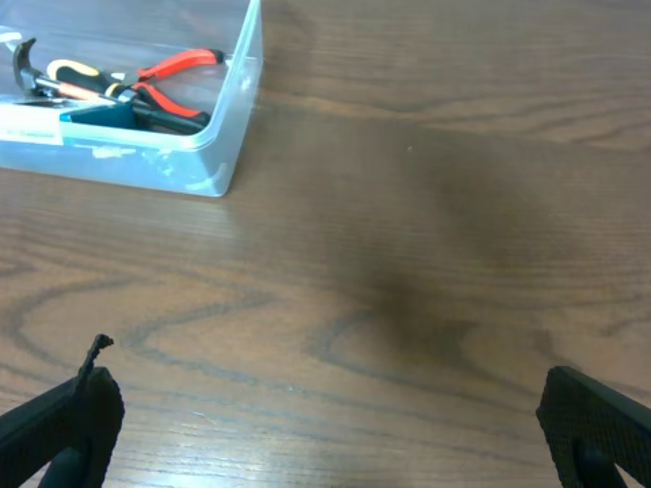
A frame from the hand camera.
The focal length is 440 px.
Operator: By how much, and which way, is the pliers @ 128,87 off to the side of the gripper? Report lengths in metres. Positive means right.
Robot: -0.182
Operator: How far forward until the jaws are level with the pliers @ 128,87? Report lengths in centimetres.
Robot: 34.4
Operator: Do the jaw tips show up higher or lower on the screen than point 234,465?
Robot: higher
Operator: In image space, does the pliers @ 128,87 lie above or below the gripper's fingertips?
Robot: above
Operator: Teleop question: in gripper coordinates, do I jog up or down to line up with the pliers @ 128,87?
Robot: up
